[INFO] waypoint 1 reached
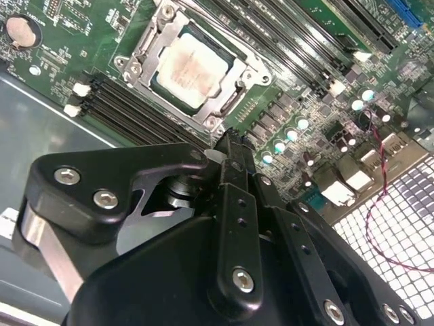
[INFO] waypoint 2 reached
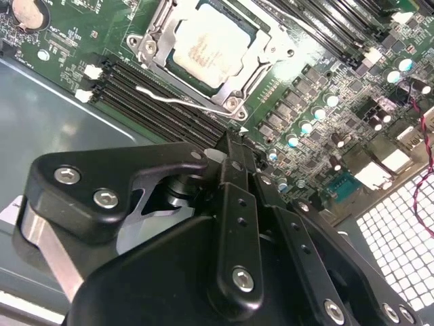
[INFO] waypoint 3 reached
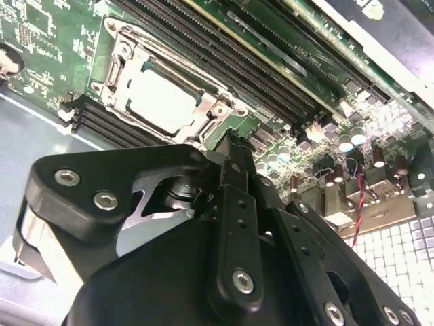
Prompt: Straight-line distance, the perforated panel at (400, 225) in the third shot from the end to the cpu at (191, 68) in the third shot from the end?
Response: 0.178 meters

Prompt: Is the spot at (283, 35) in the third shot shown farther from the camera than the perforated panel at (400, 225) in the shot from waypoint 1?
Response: no

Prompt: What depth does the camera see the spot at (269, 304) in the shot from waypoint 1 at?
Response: 0.066 meters

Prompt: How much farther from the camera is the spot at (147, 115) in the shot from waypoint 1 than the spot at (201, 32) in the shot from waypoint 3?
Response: 0.077 meters

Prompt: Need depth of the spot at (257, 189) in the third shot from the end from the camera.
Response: 0.115 meters

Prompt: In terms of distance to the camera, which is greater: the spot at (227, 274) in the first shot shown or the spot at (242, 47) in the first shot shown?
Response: the spot at (242, 47) in the first shot shown

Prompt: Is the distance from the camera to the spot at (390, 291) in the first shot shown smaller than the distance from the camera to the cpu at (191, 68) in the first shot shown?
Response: yes

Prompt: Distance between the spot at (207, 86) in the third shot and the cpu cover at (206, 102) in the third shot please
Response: 0.010 meters

